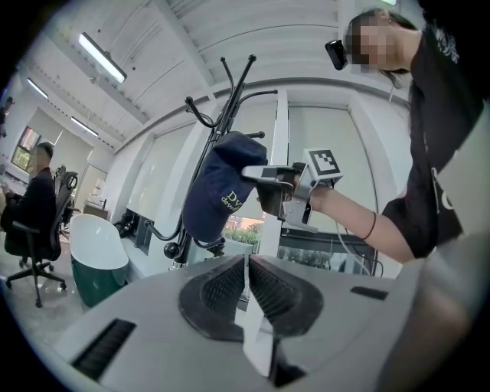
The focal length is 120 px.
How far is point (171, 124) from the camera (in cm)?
175.6
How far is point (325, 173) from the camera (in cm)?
17.7
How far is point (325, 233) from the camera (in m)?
0.716
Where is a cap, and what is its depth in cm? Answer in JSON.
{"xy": [223, 191], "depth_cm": 22.0}
